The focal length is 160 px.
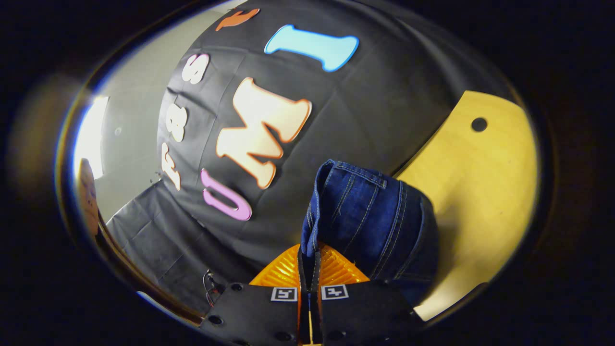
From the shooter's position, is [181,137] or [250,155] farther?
[181,137]

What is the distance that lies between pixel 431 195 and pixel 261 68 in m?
0.647

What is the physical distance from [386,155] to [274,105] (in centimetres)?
37.4

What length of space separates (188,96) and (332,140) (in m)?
0.809

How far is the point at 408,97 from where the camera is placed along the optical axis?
0.990 ft

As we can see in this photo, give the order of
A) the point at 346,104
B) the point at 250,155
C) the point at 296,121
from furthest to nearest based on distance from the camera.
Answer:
the point at 250,155, the point at 296,121, the point at 346,104

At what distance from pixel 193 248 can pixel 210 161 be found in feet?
2.775

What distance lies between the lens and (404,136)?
36.0 cm

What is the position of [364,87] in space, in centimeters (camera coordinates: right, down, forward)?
(15.3, -27.0, 32.6)

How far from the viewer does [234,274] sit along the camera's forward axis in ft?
2.742

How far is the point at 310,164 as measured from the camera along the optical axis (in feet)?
1.546

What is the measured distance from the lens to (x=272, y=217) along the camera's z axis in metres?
0.643

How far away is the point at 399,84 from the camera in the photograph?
291 millimetres

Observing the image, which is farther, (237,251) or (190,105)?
(237,251)

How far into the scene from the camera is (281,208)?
23.57 inches

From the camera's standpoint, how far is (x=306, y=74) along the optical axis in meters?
0.353

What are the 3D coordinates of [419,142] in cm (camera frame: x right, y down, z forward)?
(32.9, -11.8, 35.6)

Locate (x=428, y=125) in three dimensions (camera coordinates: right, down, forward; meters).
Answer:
(0.354, -0.172, 0.320)

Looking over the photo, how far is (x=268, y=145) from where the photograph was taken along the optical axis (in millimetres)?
484

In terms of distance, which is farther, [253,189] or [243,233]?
[243,233]

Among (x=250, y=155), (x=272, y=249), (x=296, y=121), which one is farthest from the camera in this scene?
(x=272, y=249)

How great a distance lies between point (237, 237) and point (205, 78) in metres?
0.992

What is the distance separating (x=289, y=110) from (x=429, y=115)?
16.52 inches
